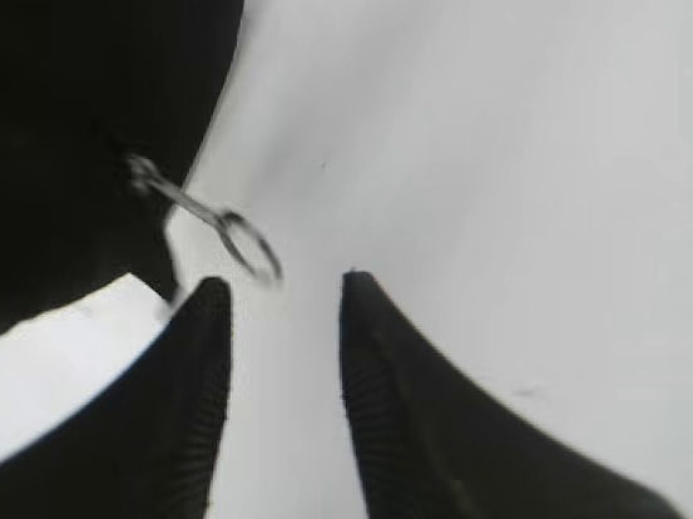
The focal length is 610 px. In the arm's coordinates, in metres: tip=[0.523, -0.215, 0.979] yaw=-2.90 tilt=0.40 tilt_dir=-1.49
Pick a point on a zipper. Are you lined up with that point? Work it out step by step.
Zipper: pixel (204, 217)
Where the gripper would land: (255, 233)
Gap right in the picture ≈ -0.026 m
Gap up in the picture ≈ 0.008 m
Picture right, in the arm's axes = (cos(yaw), sin(yaw)) = (cos(-2.90), sin(-2.90)) = (-0.971, -0.239)
Picture up, in the arm's axes = (-sin(yaw), cos(yaw)) = (0.239, -0.971)
Move = gap right × picture right + gap up × picture up = -0.026 × (-0.971, -0.239) + 0.008 × (0.239, -0.971) = (0.027, -0.002) m
New position = tip + move = (0.523, -0.215) + (0.027, -0.002) = (0.550, -0.217) m
Distance to move = √(0.027² + (-0.002)²) = 0.027 m
Lined up (within 0.02 m)? 0.027 ≥ 0.02, so no
